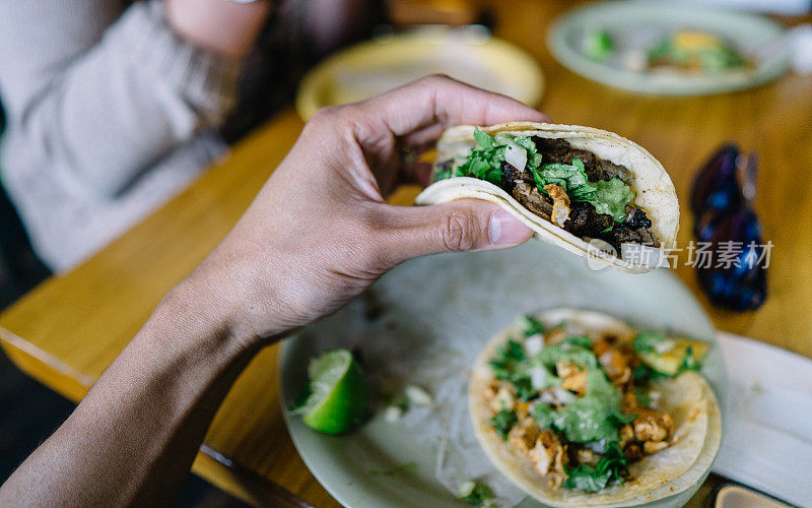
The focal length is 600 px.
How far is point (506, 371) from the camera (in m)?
0.396
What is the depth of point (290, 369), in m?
0.375
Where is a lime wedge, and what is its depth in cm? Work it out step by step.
Location: (335, 393)
Edges: (330, 433), (340, 350)
Span in pixels = √((340 - 330)² + (433 - 350)²) = 84 px
Real span ≈ 4.8 cm
Distance = focal length × real span / span in pixels = 600 × 4.8 / 84 = 34.3 cm
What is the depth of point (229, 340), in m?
0.341
